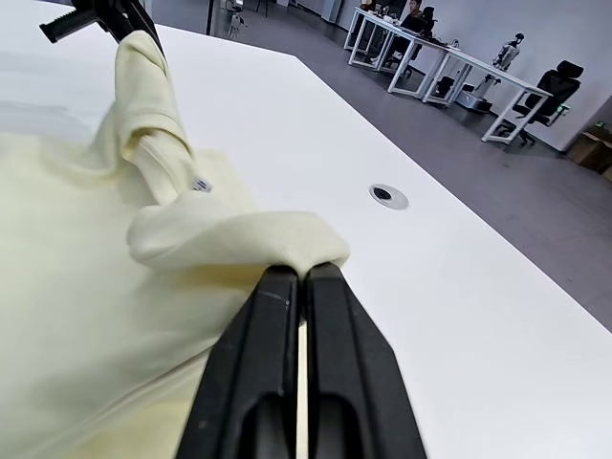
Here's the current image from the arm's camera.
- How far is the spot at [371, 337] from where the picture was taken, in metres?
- approximately 0.065 m
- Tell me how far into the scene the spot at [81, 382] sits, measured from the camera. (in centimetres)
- approximately 14.1 cm
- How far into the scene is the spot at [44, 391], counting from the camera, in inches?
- approximately 5.4 in
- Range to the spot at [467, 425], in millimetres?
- approximately 202 mm
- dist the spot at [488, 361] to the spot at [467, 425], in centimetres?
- approximately 6.8 cm
